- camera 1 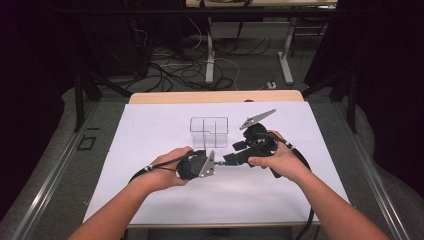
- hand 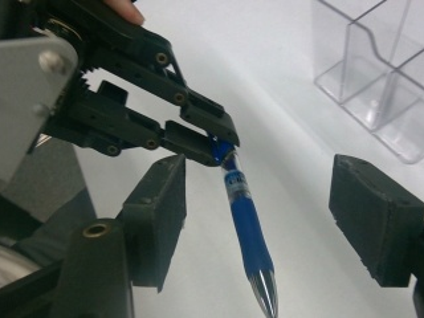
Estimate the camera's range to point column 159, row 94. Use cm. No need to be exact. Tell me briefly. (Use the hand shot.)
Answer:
Looks like 16 centimeters.
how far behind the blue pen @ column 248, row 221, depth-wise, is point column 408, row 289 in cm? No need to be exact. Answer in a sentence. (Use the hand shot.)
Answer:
That's about 6 centimeters.
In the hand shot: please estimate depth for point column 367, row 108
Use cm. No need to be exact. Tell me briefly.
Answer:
Estimated at 23 centimeters.
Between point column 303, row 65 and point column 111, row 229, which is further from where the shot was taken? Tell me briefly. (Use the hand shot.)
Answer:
Point column 303, row 65, I'd say.
